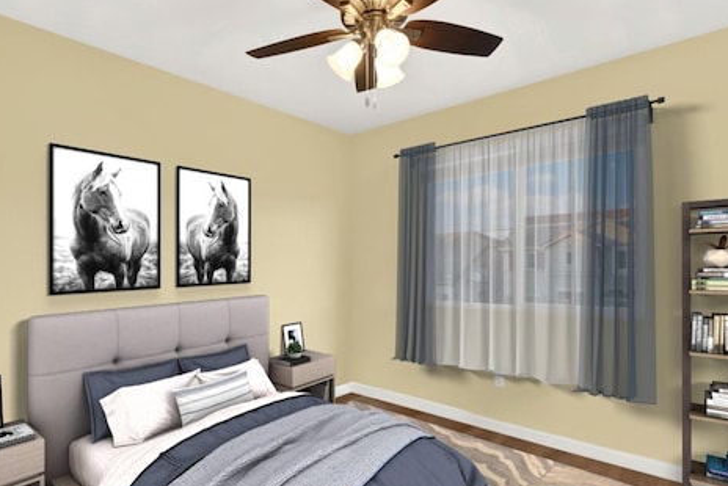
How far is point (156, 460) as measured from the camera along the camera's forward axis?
1750 millimetres

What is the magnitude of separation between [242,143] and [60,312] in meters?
1.86

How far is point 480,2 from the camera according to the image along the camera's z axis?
230 cm

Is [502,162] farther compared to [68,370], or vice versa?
[502,162]

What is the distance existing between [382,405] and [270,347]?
131 cm

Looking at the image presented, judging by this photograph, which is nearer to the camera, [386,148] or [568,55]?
[568,55]

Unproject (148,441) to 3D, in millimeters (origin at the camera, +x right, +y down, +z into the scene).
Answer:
(-1165, 1069, 2058)

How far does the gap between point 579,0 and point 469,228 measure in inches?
68.4

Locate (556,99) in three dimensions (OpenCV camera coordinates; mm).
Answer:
(1430, -1070, 3301)

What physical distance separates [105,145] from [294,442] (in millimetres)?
2189

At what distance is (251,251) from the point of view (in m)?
3.44

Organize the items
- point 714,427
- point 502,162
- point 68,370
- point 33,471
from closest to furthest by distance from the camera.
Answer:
1. point 33,471
2. point 68,370
3. point 714,427
4. point 502,162

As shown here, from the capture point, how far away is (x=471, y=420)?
3.60 meters

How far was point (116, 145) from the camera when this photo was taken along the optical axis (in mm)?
2624

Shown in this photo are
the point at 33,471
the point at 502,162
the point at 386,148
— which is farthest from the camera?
the point at 386,148

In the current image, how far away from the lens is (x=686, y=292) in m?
2.49

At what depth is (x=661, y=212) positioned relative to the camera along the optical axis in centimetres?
289

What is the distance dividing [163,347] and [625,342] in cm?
309

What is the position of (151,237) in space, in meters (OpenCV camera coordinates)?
(-1.48, -0.03, 2.74)

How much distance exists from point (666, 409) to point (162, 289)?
11.5 feet

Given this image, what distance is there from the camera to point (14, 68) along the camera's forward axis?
7.29 feet

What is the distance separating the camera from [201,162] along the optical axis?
3114 millimetres

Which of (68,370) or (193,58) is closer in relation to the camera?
(68,370)
